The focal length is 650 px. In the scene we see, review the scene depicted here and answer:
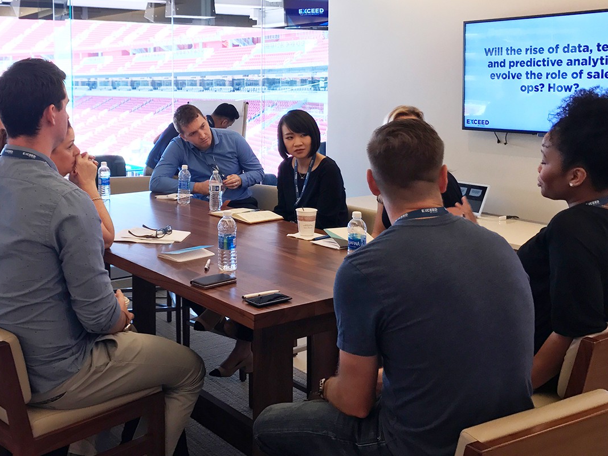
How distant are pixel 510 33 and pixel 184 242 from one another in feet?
8.79

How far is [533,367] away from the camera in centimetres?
190

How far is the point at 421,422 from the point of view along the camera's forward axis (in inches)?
57.0

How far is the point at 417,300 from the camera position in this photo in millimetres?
1392

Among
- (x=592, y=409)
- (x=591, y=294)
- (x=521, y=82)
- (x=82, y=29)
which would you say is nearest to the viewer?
(x=592, y=409)

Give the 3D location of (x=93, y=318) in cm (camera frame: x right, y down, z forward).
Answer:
(-64, 28, 198)

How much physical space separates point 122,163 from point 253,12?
2796mm

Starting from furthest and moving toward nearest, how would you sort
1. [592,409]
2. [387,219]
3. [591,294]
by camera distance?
[387,219], [591,294], [592,409]

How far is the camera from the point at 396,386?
1.48 m

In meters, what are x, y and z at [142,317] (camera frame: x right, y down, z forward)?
(-0.81, 0.45, 3.24)

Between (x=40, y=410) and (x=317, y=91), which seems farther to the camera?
(x=317, y=91)

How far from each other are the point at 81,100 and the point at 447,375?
644 cm

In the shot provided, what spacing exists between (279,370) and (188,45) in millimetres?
5865

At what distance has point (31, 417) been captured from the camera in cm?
195

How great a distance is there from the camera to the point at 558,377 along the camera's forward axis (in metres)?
2.00

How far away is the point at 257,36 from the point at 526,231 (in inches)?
175

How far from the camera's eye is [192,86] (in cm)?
741

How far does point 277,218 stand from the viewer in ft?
11.6

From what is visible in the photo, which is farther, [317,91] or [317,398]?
[317,91]

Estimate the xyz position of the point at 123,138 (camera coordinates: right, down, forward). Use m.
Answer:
(-2.09, -1.04, 7.50)

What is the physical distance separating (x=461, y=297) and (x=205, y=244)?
166 cm

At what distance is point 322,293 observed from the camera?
7.05 feet
